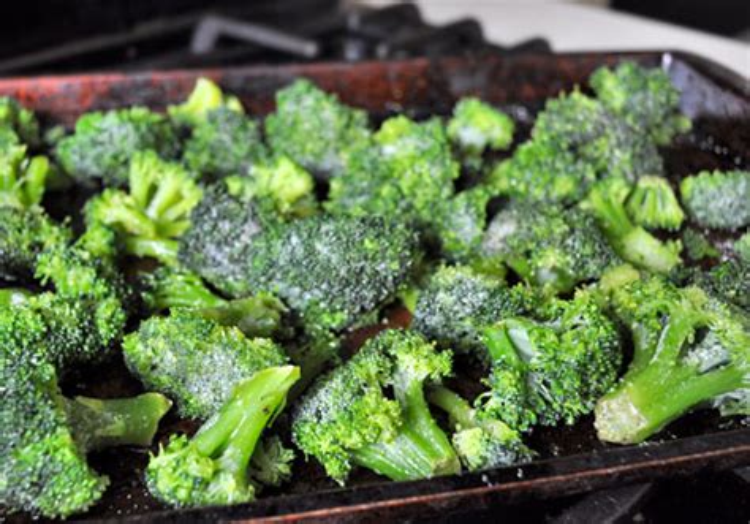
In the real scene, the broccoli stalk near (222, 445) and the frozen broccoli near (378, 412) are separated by 4.9 cm, point to point.
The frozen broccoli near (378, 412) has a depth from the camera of 42.6 cm.
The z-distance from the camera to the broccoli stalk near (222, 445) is 41.6 cm.
